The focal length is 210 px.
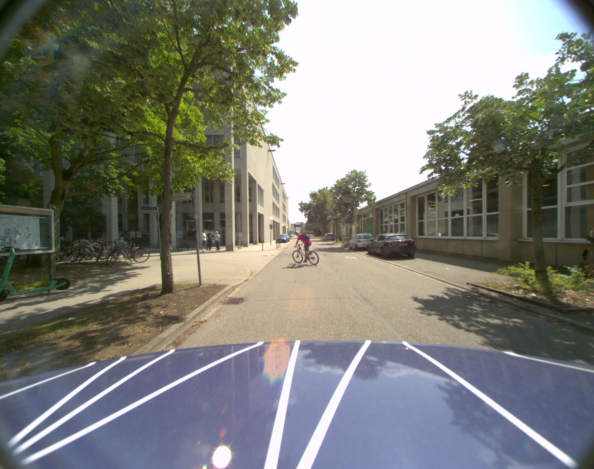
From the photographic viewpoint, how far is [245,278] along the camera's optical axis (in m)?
7.98

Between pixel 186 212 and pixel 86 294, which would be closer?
pixel 86 294

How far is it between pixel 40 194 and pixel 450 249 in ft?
123

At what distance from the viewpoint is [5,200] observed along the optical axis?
11.8 m

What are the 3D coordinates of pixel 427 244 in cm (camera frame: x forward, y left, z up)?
(1457, -901, -51)

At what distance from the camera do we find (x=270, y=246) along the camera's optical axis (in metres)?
25.3

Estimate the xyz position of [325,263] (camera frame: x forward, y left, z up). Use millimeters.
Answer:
(11554, -1515, -1480)

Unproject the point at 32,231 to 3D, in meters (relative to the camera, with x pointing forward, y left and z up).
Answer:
(5.62, 7.15, 0.14)

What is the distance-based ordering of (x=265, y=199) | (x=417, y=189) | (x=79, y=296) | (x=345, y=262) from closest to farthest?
(x=79, y=296), (x=345, y=262), (x=417, y=189), (x=265, y=199)

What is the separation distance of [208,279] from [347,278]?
5.13m

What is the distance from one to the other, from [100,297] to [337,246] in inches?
936

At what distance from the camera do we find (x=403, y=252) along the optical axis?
1152cm

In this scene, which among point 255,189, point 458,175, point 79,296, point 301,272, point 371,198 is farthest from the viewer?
point 255,189

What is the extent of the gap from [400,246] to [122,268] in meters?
13.9

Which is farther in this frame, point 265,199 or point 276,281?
point 265,199

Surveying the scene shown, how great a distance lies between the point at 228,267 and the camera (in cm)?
1044

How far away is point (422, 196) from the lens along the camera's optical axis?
601 inches

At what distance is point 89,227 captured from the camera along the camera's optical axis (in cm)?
2266

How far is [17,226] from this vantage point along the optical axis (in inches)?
210

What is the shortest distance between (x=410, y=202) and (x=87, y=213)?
32.9 metres

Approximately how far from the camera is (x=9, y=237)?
5.19 meters

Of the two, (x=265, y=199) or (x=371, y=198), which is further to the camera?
(x=265, y=199)

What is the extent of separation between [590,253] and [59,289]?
14.5 metres
